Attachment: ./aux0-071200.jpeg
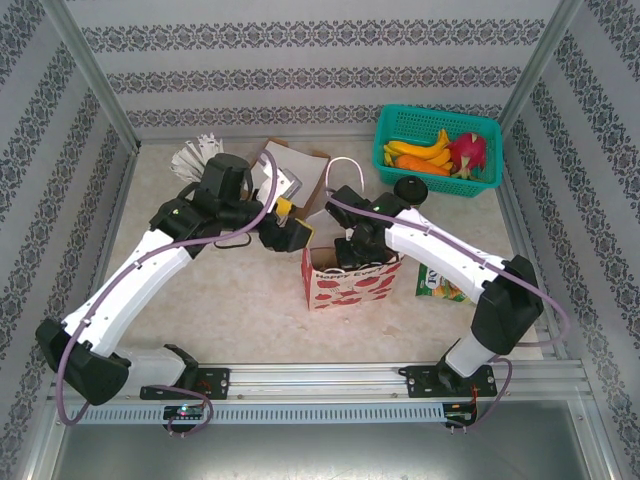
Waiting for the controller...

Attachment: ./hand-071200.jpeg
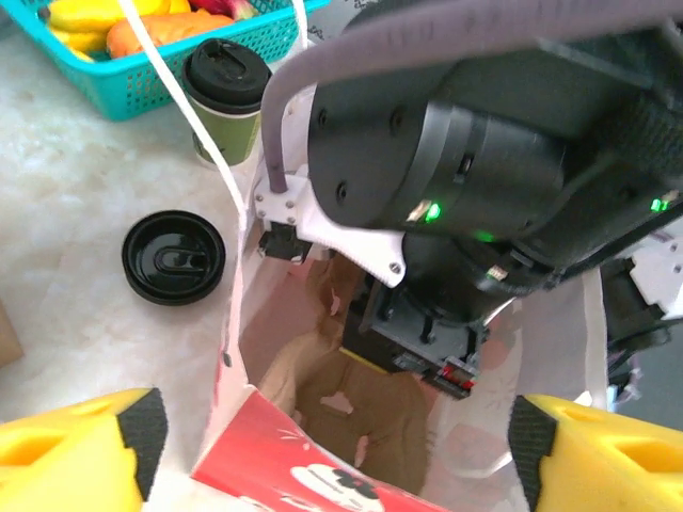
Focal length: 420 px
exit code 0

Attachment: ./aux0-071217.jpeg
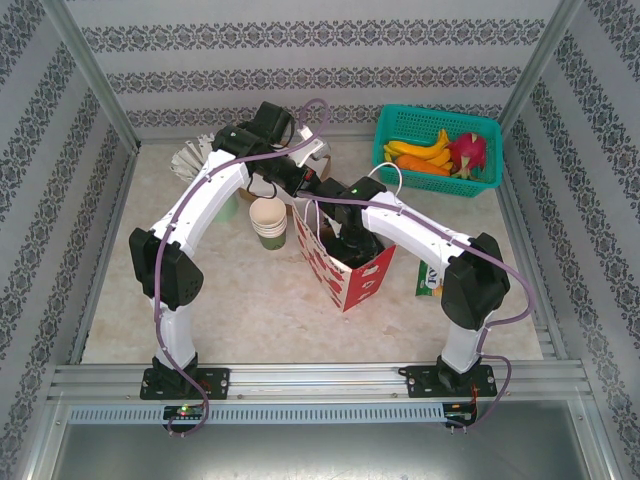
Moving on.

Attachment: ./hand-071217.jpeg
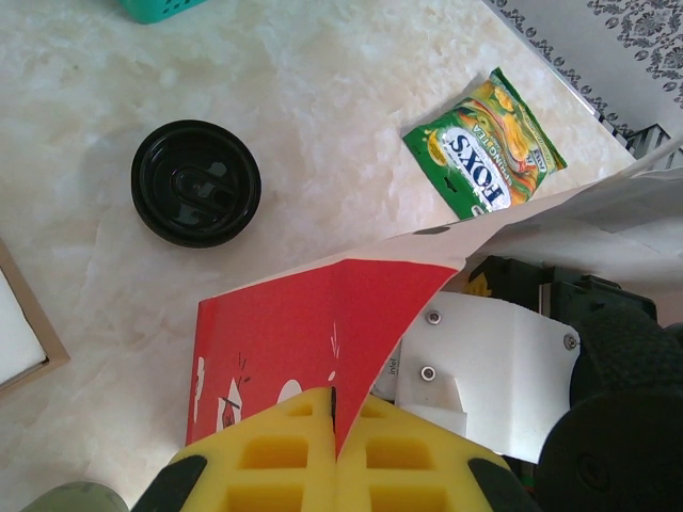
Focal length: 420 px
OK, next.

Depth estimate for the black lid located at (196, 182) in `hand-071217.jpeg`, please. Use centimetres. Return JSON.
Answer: {"estimate_cm": 31.3}
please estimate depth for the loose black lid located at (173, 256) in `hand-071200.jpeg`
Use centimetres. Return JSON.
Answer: {"estimate_cm": 39.5}
